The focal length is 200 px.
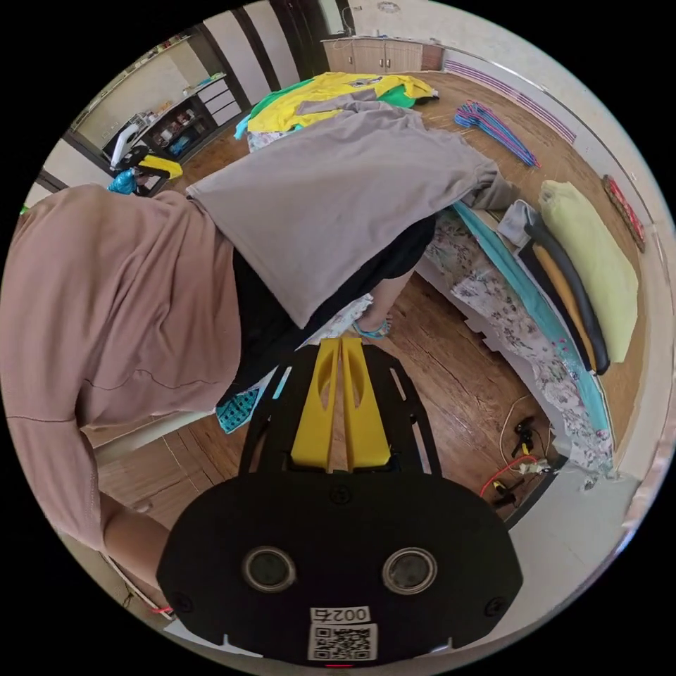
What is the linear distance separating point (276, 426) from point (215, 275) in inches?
9.26

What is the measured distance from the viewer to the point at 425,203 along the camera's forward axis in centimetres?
28.4

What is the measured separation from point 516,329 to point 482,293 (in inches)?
6.62

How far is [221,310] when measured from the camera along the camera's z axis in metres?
0.22

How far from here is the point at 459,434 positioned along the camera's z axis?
0.85 m

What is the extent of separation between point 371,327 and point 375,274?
1.400 ft

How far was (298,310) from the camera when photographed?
0.26 m

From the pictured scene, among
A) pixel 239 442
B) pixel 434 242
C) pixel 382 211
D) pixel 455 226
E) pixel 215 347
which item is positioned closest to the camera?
pixel 215 347

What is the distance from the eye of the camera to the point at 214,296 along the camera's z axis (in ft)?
0.71

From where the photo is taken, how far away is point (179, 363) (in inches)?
7.86

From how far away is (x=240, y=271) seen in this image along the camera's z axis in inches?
9.54

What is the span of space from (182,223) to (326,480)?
1.110ft

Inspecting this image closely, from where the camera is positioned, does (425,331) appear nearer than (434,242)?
No

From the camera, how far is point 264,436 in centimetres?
6.5

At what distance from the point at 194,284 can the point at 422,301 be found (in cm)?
97.5

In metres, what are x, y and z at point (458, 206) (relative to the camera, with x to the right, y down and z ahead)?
(0.289, -0.331, 0.362)

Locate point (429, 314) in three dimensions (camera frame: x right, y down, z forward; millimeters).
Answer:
(459, -142, 936)

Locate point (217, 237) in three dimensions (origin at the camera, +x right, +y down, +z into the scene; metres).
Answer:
(-0.178, -0.151, 0.229)

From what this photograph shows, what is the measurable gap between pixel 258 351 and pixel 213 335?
0.255ft

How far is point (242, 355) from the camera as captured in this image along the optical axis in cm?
27.0

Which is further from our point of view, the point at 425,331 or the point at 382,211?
the point at 425,331

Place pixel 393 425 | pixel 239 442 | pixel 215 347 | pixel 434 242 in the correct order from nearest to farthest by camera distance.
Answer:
1. pixel 393 425
2. pixel 215 347
3. pixel 434 242
4. pixel 239 442

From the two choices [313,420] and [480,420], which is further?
[480,420]
